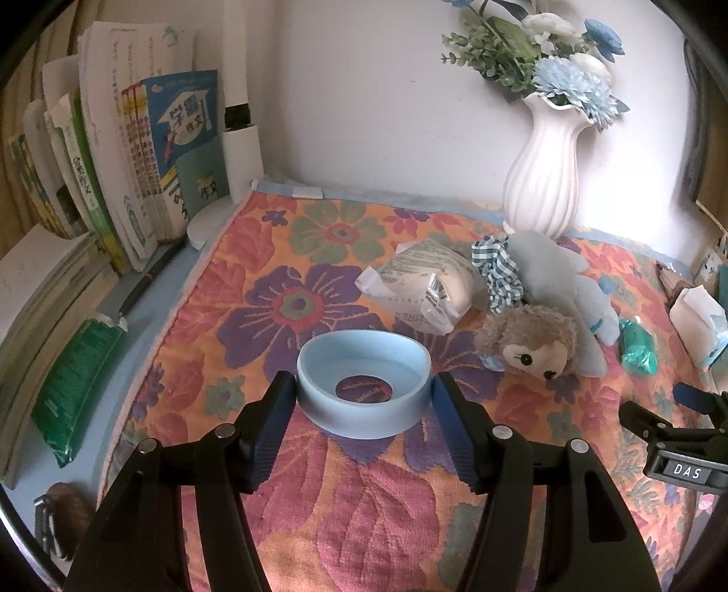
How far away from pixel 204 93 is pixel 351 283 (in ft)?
1.079

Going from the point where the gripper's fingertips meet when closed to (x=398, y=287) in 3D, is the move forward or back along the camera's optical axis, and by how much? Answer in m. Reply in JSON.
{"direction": "forward", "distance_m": 0.026}

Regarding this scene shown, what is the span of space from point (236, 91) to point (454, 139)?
281mm

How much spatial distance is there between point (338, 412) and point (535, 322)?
0.100 m

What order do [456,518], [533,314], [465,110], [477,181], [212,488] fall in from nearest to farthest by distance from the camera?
[212,488] → [456,518] → [533,314] → [465,110] → [477,181]

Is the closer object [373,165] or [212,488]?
[212,488]

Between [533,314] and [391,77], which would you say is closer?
[533,314]

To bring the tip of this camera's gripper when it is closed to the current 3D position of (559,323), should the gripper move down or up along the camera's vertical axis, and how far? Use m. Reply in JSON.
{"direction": "up", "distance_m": 0.025}

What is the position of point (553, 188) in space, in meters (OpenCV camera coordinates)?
(0.194, -0.116, 0.214)

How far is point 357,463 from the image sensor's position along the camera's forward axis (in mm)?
119

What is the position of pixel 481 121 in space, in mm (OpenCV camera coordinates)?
(157, -239, 284)

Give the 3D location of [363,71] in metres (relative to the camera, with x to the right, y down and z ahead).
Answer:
(0.003, -0.289, 0.257)

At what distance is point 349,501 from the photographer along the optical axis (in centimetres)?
10.4

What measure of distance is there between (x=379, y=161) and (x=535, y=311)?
30.3cm

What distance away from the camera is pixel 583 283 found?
0.165m

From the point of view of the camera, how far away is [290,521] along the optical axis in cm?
9.5

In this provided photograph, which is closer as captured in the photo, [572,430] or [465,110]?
[572,430]

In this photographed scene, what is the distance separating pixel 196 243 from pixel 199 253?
0.013 metres

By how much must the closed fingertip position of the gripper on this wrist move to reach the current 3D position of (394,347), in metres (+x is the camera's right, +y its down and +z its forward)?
(0.018, -0.013, 0.012)

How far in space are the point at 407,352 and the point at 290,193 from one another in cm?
24.1

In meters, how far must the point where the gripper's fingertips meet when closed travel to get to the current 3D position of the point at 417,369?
0.027

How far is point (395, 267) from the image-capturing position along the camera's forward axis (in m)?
0.160

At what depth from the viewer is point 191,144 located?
26.3cm

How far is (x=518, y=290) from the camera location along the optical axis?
14.7 centimetres

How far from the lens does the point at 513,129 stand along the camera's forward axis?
281 millimetres

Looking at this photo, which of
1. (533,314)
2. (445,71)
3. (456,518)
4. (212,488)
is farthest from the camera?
(445,71)

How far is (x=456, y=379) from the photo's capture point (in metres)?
0.154
